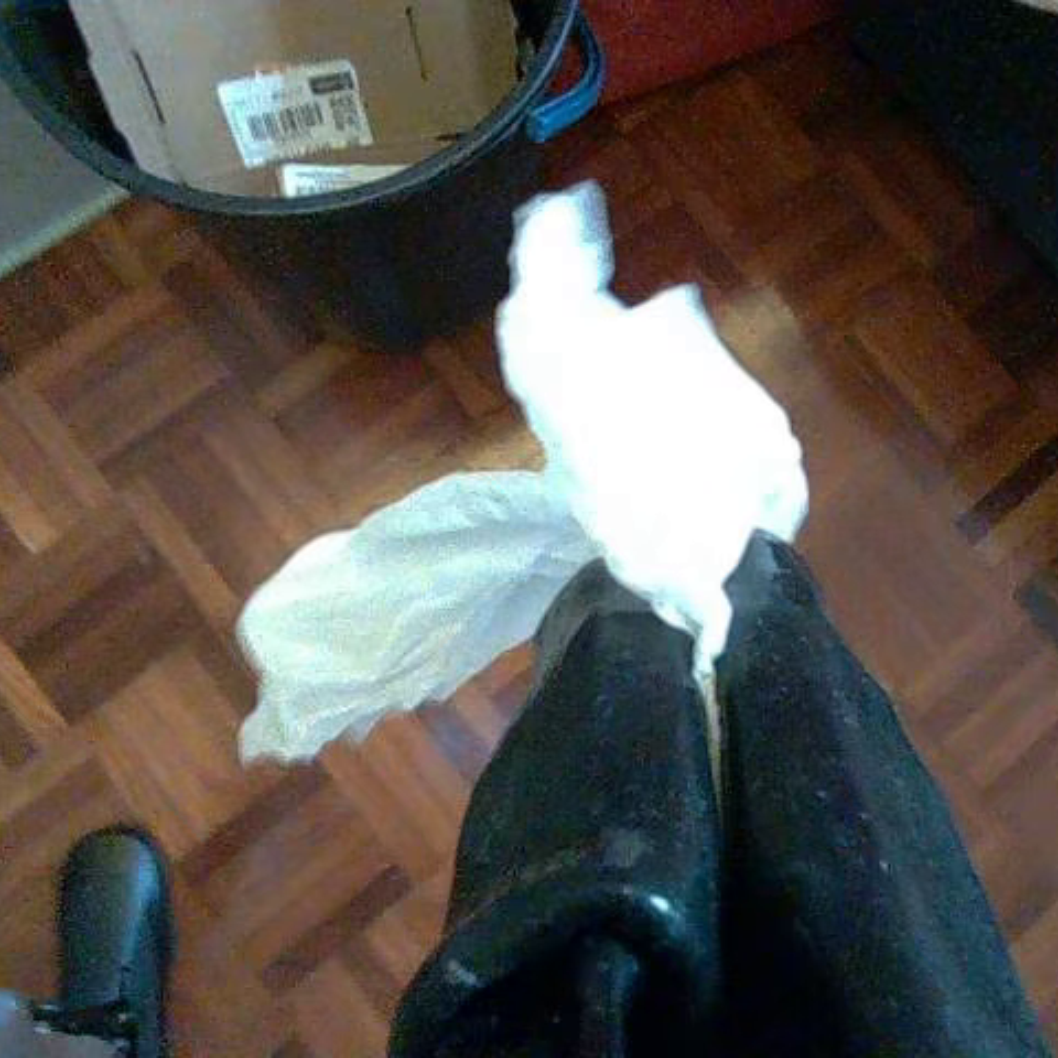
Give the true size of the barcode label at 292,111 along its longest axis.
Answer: ~3.2 inches
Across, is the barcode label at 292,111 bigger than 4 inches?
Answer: No
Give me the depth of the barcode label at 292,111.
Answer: ~22.7 inches
